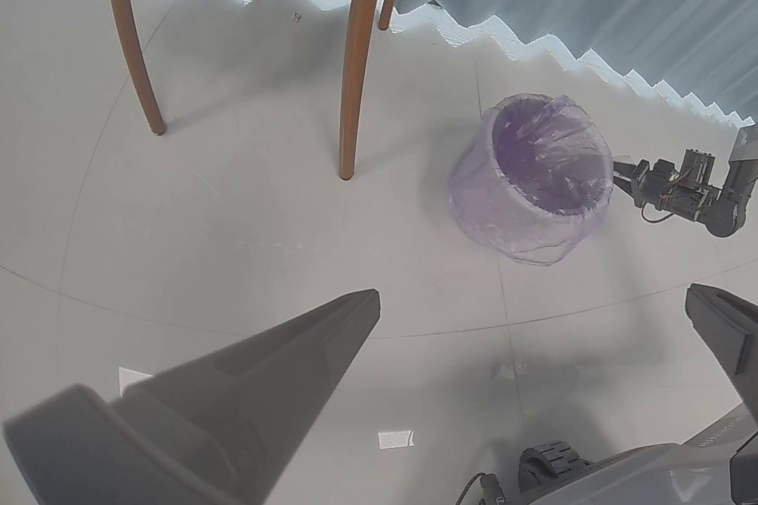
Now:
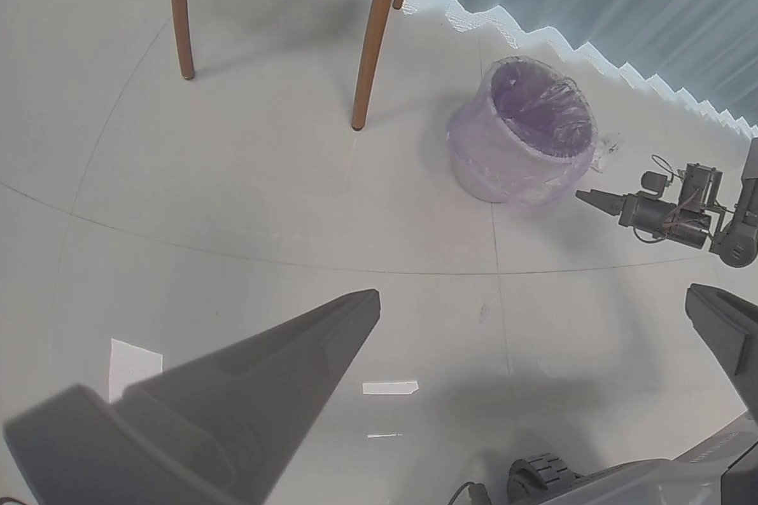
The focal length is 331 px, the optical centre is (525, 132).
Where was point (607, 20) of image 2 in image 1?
[611, 27]
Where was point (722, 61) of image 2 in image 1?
[731, 63]
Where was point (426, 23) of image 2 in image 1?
[416, 41]
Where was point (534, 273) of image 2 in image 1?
[545, 317]
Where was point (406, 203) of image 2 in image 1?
[406, 255]
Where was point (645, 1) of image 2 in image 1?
[651, 7]
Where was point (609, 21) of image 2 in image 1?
[613, 28]
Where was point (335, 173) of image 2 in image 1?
[327, 228]
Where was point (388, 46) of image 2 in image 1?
[375, 73]
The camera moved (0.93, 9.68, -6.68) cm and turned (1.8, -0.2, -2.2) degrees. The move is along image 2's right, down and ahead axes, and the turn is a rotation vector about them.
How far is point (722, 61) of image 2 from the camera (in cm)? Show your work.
In image 1: (731, 63)
Lens distortion: too large to triangulate
Depth by eye ≈ 129.9 cm
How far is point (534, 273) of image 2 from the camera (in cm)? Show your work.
In image 1: (545, 317)
Lens distortion: too large to triangulate
Depth by eye ≈ 67.4 cm
